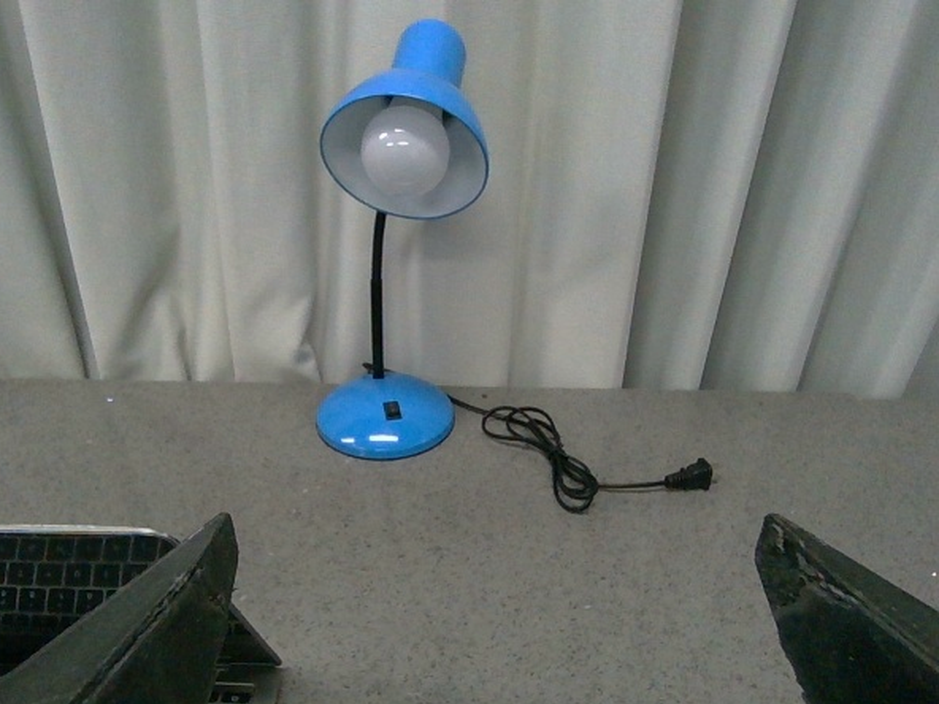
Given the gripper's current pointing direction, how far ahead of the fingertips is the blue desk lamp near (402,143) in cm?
34.6 centimetres

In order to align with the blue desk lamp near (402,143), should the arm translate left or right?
left

